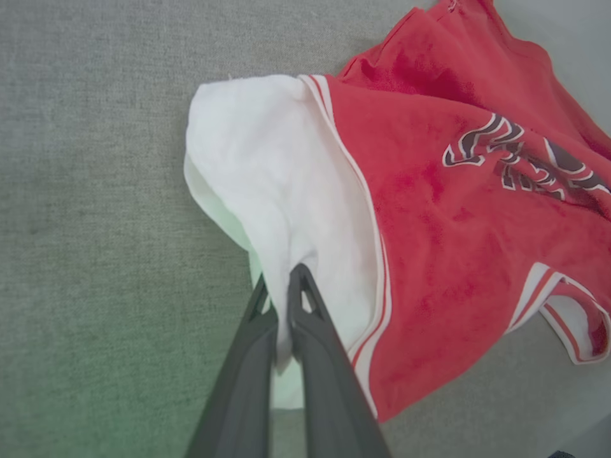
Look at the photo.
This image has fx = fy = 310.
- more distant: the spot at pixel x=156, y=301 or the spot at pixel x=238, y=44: spot at pixel x=238, y=44
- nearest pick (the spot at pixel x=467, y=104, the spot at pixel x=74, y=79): spot at pixel x=74, y=79
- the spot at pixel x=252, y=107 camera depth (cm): 12.2
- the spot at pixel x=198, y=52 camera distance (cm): 15.0
